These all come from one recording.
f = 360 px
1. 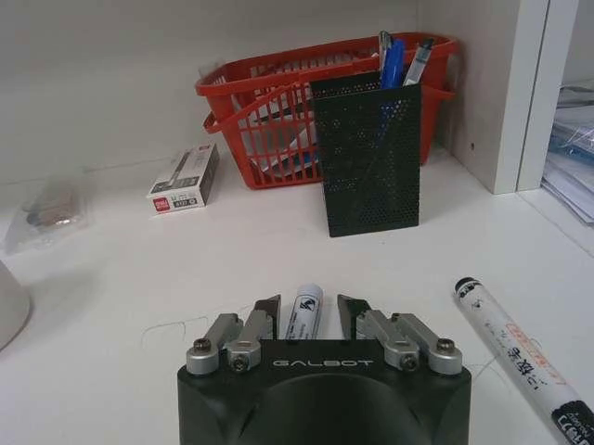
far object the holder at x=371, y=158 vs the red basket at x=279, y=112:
red basket
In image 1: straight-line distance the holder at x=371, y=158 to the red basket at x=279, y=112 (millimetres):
111
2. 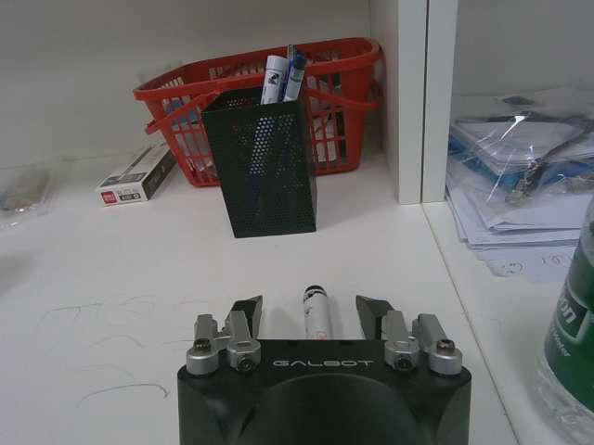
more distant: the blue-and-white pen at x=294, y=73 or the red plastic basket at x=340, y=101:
red plastic basket
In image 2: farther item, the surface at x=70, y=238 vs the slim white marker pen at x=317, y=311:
surface at x=70, y=238
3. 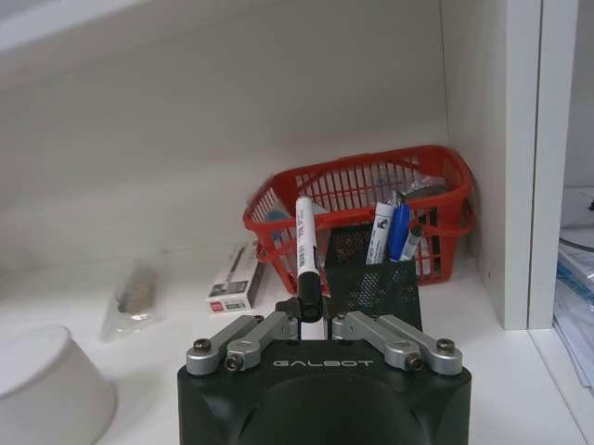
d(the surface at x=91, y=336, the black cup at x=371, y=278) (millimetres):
402
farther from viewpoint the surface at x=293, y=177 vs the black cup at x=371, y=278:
surface at x=293, y=177
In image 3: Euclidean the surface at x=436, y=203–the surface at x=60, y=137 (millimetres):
589
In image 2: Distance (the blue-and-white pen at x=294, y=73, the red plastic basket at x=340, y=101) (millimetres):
94
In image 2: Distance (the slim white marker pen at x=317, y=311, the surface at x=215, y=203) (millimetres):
207
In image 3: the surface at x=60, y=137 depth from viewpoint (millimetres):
593
